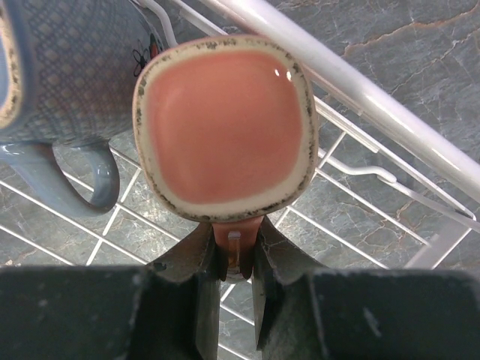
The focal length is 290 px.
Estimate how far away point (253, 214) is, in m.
0.074
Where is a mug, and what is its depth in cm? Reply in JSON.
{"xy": [226, 120], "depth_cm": 6.5}
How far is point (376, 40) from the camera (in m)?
0.186
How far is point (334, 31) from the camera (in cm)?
18.5
